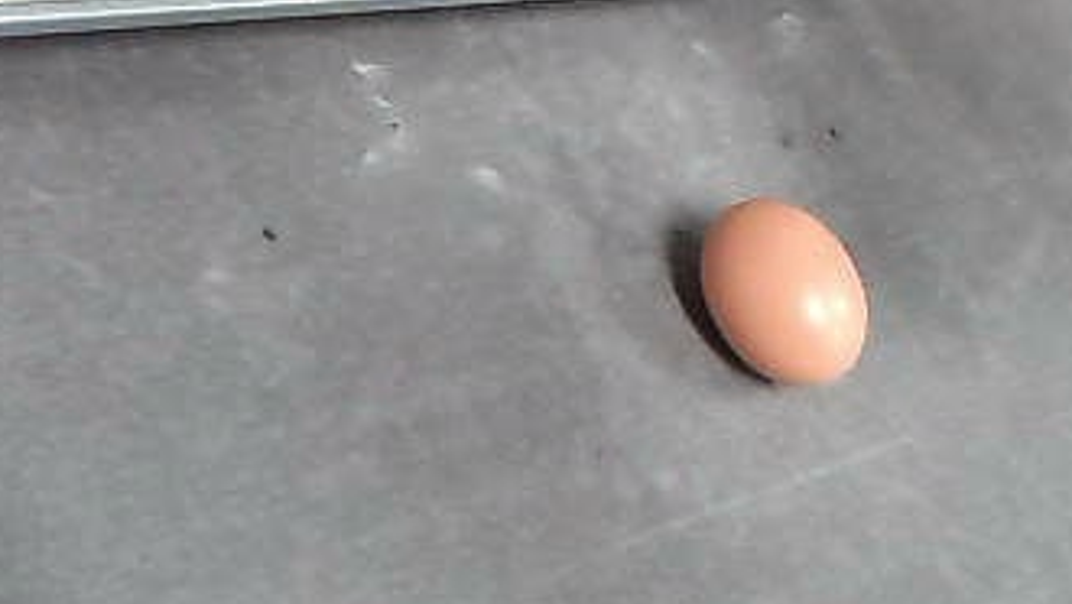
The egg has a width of 0.049 m.
